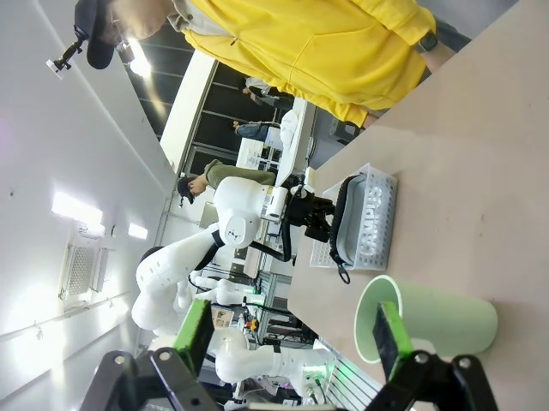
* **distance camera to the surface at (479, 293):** 0.32 m.
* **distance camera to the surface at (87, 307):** 2.87 m.
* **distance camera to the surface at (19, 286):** 1.66 m.
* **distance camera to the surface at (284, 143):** 2.22 m.
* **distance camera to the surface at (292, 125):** 2.11 m.
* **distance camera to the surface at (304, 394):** 0.94 m.
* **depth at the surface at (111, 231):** 3.37 m.
